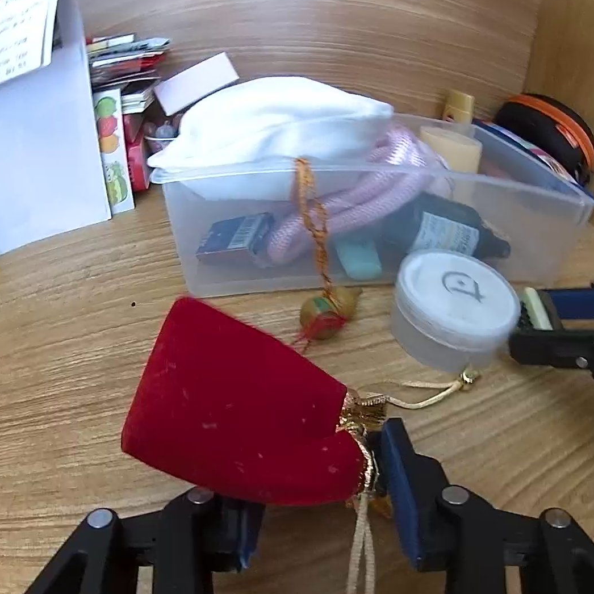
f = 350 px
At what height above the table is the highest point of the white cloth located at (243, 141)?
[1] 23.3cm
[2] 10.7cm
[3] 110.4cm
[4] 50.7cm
2

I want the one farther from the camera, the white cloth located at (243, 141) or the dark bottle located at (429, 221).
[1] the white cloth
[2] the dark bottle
2

